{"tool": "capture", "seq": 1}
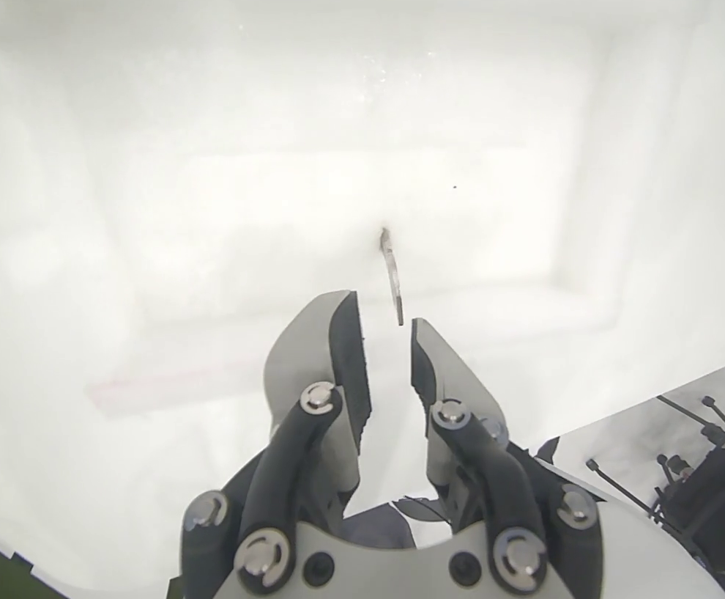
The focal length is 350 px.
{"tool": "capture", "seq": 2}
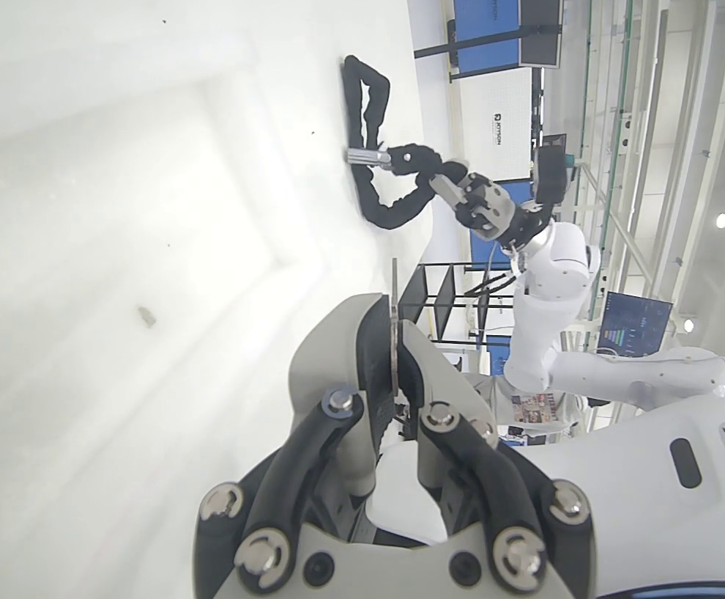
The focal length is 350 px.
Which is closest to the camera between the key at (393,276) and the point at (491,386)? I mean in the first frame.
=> key at (393,276)
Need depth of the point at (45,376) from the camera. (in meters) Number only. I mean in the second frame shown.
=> 0.148
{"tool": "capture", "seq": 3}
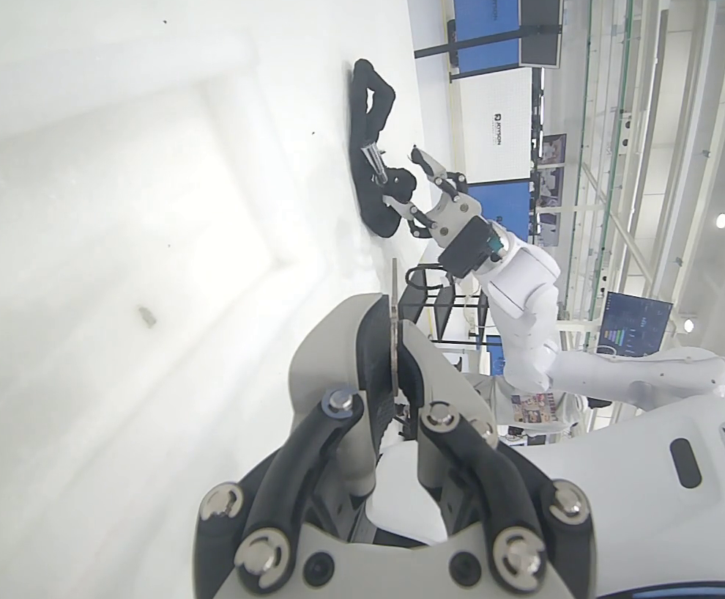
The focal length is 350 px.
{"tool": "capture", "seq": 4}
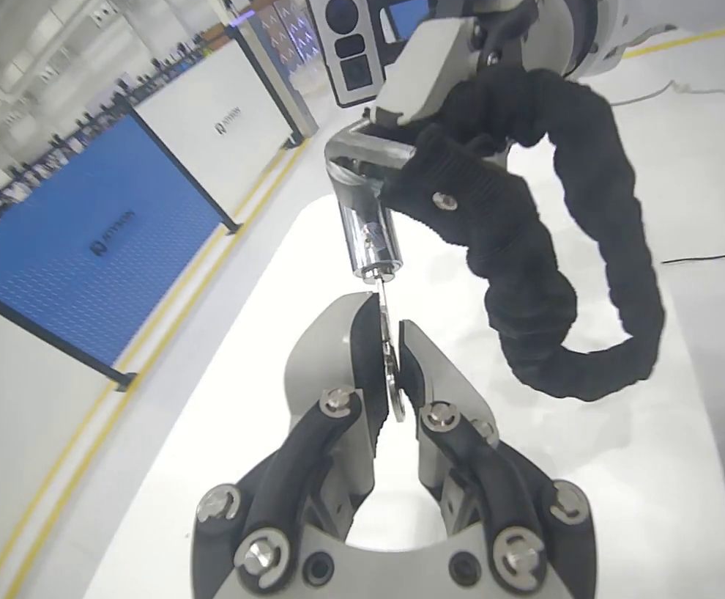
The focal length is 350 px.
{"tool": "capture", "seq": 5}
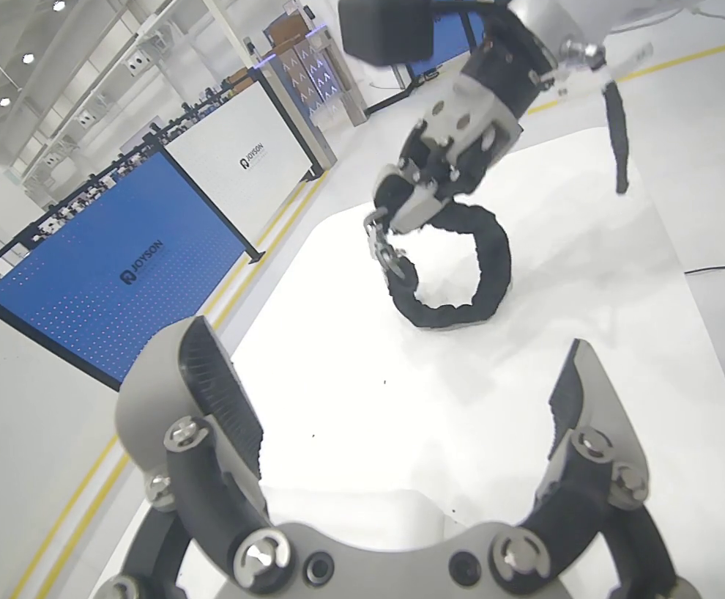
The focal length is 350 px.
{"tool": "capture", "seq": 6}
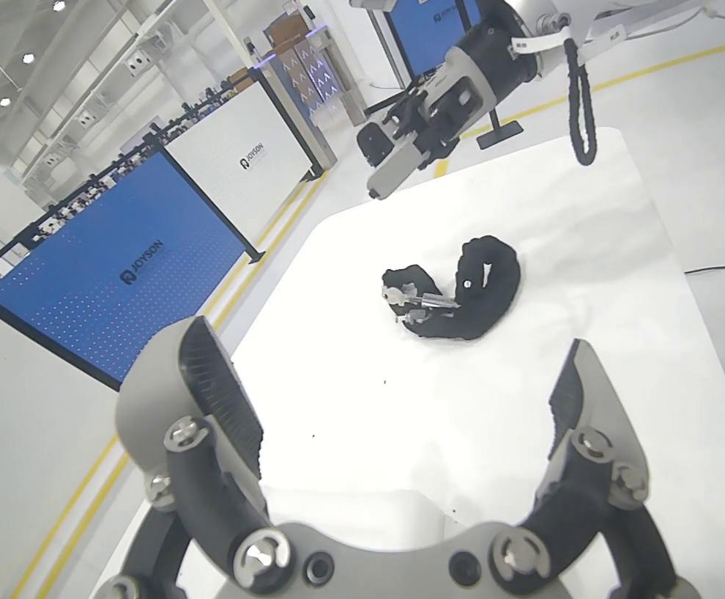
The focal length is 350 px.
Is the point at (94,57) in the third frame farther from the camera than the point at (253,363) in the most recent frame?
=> no
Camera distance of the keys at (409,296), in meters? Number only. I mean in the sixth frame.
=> 0.368
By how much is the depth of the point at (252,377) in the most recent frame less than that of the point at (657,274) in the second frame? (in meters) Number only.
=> 3.286
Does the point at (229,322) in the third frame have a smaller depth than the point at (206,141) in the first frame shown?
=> no
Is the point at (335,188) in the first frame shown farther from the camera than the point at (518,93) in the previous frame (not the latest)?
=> no
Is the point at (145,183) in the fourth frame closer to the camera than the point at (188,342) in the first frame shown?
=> no
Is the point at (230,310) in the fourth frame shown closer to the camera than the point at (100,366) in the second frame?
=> no
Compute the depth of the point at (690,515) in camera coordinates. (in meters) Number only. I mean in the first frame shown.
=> 1.334
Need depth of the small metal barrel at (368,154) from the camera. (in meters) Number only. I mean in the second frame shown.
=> 0.417
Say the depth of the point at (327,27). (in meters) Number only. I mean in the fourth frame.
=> 0.199
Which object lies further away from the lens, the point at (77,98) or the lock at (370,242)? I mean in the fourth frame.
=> point at (77,98)
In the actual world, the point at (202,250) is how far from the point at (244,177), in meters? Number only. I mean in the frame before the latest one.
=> 0.824
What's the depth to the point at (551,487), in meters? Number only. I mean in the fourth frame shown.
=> 0.069
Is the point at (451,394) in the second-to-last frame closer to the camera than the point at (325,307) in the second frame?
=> yes
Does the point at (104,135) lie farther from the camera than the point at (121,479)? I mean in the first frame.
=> no
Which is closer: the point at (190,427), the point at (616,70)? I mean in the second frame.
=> point at (190,427)
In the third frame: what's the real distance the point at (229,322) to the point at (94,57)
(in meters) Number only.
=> 0.159
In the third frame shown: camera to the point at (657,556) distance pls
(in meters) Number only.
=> 0.313
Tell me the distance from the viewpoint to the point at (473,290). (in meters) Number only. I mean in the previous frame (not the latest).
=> 0.383
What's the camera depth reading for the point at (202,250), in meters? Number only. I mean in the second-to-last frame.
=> 2.808
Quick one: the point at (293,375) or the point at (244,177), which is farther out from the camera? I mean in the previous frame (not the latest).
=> point at (244,177)
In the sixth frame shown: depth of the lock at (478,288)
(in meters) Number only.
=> 0.353
